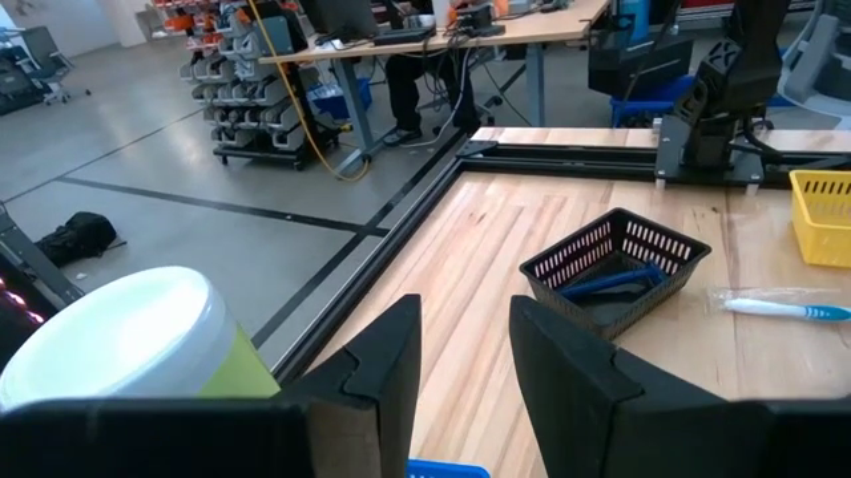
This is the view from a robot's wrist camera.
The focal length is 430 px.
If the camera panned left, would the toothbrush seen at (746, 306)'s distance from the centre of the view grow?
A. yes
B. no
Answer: A. yes
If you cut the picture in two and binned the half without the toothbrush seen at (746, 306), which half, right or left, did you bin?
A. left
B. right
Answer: A. left
